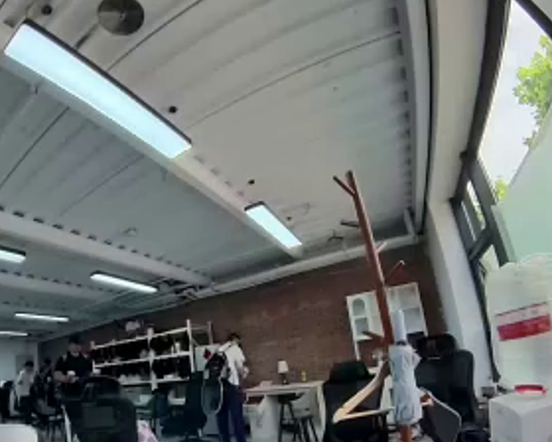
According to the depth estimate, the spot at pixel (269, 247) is 15.1 feet from the camera.
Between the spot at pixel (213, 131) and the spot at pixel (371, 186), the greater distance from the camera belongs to the spot at pixel (371, 186).
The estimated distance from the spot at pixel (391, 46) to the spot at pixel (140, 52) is 5.1 feet.
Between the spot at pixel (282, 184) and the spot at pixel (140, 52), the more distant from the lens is the spot at pixel (282, 184).
